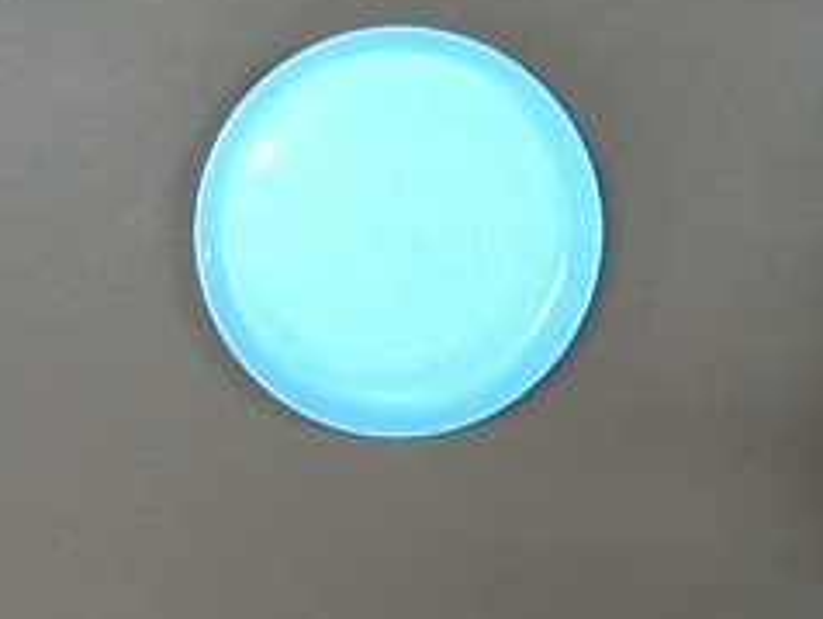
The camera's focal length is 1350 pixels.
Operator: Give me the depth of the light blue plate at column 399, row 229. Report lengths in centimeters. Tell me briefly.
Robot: Roughly 62 cm from the viewpoint.
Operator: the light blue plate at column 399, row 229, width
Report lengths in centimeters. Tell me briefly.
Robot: About 19 cm across.
